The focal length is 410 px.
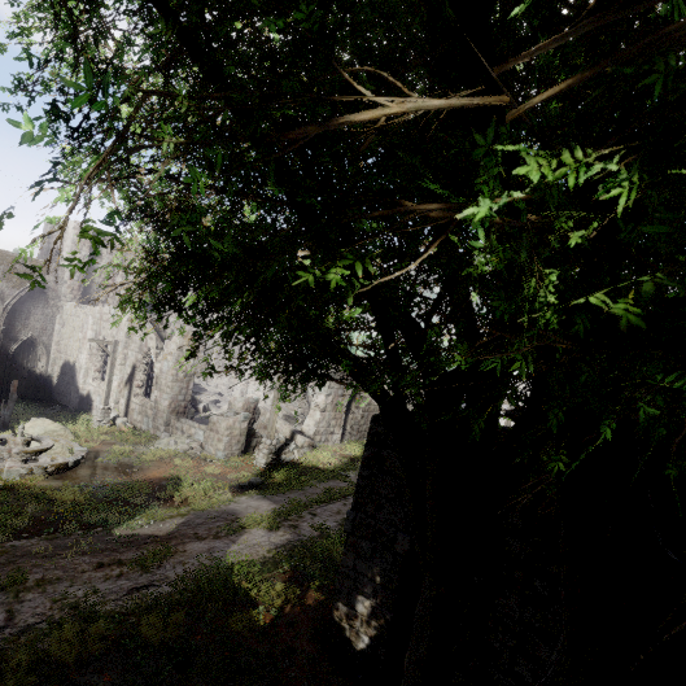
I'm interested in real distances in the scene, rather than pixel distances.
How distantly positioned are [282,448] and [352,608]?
45.9 feet

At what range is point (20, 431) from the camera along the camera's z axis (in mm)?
14067

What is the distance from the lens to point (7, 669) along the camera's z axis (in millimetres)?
5707

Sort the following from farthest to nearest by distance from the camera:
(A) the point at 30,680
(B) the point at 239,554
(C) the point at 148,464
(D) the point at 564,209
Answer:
(C) the point at 148,464 > (B) the point at 239,554 > (A) the point at 30,680 > (D) the point at 564,209

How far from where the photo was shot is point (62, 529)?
33.2ft

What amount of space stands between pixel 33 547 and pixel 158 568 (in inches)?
115

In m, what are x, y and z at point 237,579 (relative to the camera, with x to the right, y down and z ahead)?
(-2.43, 5.45, 9.13)

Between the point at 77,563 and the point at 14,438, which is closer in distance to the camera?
the point at 77,563

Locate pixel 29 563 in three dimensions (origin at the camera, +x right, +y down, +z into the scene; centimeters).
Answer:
(-680, 477, 843)

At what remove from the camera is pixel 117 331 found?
81.3 feet

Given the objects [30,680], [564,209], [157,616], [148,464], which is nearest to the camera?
[564,209]

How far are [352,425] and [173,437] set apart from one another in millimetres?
12218

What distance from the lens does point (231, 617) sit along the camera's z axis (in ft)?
26.3

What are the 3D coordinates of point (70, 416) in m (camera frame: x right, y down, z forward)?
(-15.87, 4.33, 23.34)

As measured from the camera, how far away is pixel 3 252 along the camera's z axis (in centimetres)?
2668

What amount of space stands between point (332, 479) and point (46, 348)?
81.6 feet

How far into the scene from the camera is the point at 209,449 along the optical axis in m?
18.8

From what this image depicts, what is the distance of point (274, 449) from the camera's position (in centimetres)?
1868

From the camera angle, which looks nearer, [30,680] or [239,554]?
[30,680]

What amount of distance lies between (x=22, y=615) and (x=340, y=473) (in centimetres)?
1347

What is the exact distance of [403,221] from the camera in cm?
143

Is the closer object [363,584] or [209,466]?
[363,584]

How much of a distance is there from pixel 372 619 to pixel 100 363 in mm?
25963
